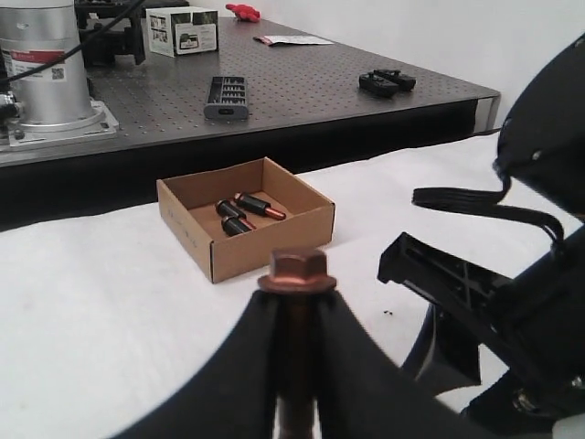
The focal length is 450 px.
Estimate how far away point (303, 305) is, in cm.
10.5
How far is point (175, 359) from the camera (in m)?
0.350
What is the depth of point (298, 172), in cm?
70.2
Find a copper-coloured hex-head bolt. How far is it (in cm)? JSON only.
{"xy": [297, 269], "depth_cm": 10.8}
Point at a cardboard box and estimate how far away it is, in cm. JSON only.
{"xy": [187, 197], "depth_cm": 52.5}
